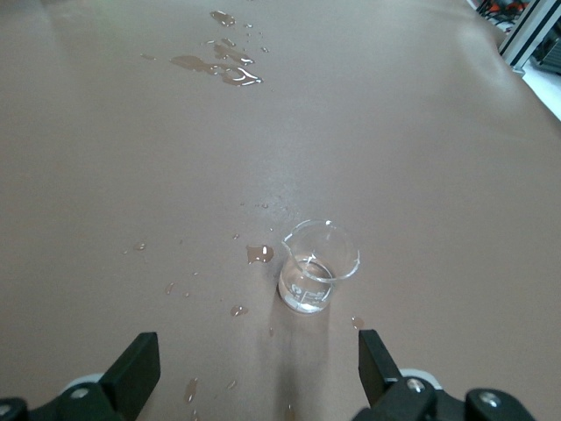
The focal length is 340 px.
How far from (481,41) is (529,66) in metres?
0.105

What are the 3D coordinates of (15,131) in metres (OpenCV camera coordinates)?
(-0.260, -0.079, 0.328)

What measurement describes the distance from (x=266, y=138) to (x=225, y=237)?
143 mm

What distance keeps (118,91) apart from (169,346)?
30.6 cm

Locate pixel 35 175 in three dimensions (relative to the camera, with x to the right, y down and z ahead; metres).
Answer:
(-0.219, -0.032, 0.298)

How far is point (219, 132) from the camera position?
0.377 meters

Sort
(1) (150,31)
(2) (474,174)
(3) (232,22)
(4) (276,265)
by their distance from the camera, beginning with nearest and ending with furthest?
(4) (276,265), (2) (474,174), (1) (150,31), (3) (232,22)

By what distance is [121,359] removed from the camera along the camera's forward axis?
12.4 cm

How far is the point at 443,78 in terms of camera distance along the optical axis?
55.2 centimetres

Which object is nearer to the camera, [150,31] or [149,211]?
[149,211]

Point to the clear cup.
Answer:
(316, 276)

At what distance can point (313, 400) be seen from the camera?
0.734 ft

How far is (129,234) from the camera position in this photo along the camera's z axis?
27.8 centimetres

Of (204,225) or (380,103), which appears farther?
(380,103)

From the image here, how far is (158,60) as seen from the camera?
0.448 meters

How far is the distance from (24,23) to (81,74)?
14.1 centimetres

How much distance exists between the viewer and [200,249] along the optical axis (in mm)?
281

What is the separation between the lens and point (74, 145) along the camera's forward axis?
1.078ft
